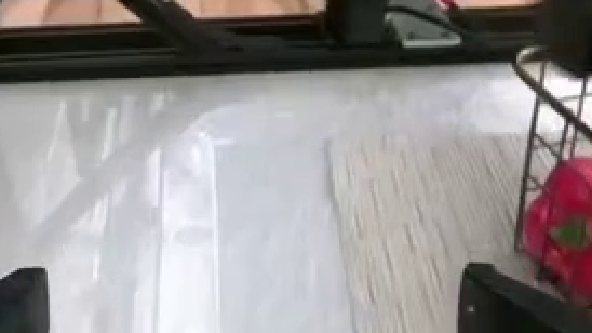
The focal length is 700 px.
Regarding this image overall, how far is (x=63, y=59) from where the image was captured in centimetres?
59.8

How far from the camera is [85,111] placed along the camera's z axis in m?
0.565

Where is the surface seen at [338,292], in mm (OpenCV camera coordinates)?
(24, 75, 423)

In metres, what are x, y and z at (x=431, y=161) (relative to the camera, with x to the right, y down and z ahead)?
(0.095, -0.004, 0.525)

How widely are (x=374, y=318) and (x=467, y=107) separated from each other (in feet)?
0.779

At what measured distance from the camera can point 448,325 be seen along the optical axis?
1.336 ft

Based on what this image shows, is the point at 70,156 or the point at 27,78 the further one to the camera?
the point at 27,78

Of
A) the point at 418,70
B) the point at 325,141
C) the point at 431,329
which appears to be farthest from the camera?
the point at 418,70

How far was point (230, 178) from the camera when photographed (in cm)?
50.5

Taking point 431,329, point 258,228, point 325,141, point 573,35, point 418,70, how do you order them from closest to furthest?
point 573,35
point 431,329
point 258,228
point 325,141
point 418,70

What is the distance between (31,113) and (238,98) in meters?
0.173

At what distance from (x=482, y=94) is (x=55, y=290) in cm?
37.4

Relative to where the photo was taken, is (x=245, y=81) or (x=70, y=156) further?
(x=245, y=81)

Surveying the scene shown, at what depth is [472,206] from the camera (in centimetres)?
48.7

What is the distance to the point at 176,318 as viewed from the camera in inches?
15.77

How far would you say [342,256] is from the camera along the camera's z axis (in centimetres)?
44.6

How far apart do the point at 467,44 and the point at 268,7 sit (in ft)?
0.627

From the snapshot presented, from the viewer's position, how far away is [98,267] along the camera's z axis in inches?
16.92

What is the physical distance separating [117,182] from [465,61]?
0.322 metres

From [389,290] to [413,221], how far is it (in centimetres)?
6.4

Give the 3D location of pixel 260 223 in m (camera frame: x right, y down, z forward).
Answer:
(-0.025, 0.038, 0.467)

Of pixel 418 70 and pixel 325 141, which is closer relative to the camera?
pixel 325 141

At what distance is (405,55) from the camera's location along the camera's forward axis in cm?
62.5
